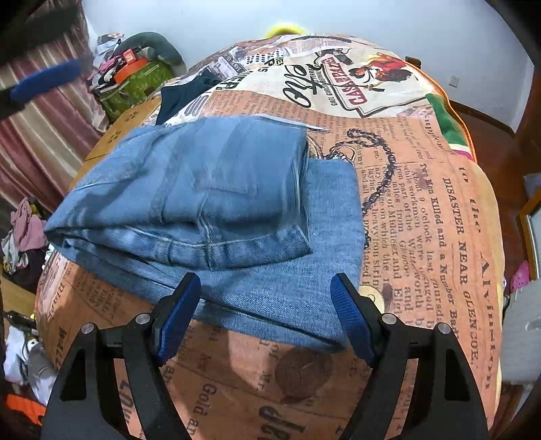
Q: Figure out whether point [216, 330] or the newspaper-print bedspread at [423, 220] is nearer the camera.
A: Point [216, 330], it seems.
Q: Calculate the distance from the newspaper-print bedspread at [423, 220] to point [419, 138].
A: The distance is about 17 cm.
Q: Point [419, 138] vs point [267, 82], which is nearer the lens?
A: That would be point [419, 138].
